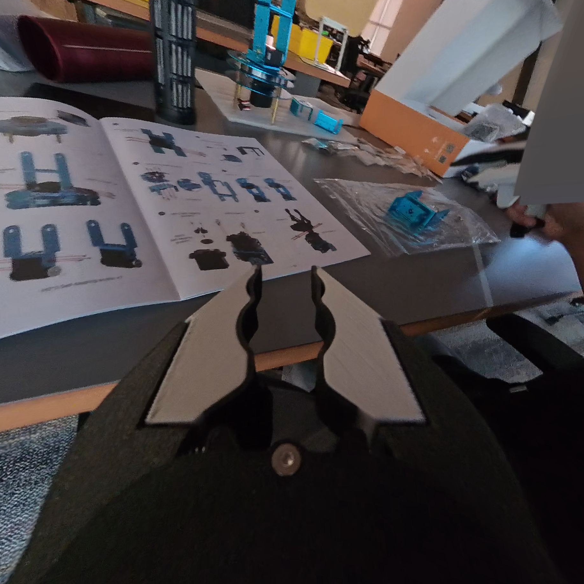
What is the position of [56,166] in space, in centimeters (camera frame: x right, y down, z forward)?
(-19.4, -10.3, 21.0)

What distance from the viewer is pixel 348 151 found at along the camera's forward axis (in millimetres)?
507

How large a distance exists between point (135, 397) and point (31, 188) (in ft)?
0.72

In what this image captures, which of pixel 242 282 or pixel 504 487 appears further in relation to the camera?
pixel 242 282

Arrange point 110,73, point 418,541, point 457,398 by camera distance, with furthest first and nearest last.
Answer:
point 110,73 → point 457,398 → point 418,541

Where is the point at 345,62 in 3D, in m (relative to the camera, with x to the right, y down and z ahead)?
(0.679, -2.943, 3.318)

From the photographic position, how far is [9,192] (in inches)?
7.12

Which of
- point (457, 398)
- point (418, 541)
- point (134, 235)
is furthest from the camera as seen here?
point (134, 235)

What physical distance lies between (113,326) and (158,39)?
362 millimetres

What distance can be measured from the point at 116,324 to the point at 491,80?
42.55 inches

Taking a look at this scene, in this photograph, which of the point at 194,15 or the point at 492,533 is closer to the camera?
the point at 492,533

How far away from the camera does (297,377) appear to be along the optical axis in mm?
331

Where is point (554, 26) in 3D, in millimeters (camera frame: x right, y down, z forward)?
(629, -639, 626)

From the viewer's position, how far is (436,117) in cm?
84.0

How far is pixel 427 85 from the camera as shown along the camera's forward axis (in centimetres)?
74.4

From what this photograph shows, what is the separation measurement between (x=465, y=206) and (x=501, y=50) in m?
0.55

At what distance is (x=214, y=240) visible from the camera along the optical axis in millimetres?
225

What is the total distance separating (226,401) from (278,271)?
168 millimetres

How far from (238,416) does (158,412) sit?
2.0 centimetres

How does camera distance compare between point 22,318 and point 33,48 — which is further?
point 33,48

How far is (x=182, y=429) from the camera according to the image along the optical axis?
60mm

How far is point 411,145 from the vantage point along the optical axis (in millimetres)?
636

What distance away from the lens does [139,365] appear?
76mm
